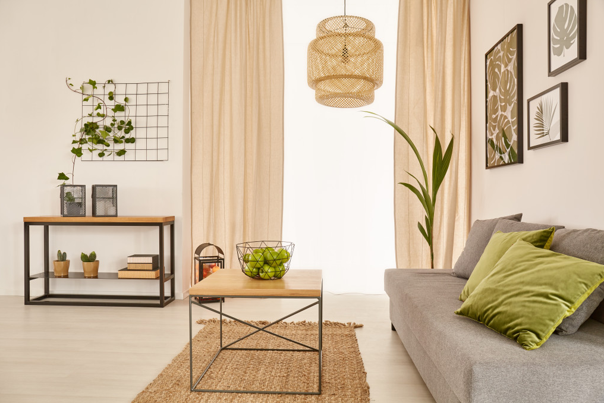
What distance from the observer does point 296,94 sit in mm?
4048

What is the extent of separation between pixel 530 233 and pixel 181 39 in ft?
10.9

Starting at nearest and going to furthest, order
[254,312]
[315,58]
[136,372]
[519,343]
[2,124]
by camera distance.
[519,343] < [136,372] < [315,58] < [254,312] < [2,124]

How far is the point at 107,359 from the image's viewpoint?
2.37 meters

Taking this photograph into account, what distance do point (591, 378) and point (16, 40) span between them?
4.93 m

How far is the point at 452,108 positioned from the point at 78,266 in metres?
3.78

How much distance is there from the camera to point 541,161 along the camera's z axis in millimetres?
2502

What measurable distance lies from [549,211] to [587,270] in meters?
1.04

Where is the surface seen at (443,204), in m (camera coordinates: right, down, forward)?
(1.28, 0.03, 3.76)

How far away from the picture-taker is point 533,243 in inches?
74.5

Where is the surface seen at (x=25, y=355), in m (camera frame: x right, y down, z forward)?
(-1.61, 0.90, 2.42)

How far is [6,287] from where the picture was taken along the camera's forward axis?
397 centimetres

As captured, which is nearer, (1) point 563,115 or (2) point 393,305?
(1) point 563,115

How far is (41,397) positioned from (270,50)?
10.5 feet

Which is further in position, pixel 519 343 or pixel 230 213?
pixel 230 213

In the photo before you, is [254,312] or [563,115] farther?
[254,312]

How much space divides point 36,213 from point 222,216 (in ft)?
5.75

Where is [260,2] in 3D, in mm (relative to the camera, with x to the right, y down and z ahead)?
(-391, -1888, 3926)

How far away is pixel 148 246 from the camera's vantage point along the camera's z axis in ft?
12.6

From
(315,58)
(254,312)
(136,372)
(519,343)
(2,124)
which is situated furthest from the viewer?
(2,124)

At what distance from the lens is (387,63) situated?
397 centimetres

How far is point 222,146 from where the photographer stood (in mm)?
3973

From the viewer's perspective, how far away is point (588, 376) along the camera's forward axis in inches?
49.3
